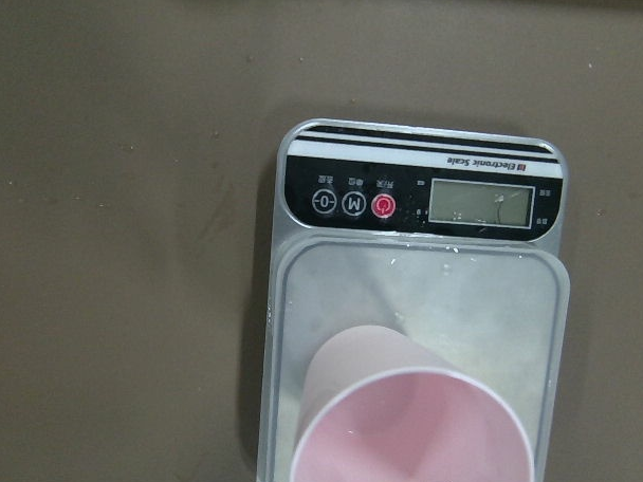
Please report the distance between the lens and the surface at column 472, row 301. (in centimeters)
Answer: 23.4 centimeters
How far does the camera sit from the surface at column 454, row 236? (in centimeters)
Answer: 24.5 centimeters
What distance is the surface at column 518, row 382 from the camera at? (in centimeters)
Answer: 24.2 centimeters
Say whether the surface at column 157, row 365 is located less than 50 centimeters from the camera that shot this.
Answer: yes
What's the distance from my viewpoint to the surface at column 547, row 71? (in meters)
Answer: 0.263 meters
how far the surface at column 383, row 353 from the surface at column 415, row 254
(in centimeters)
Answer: 6.8 centimeters
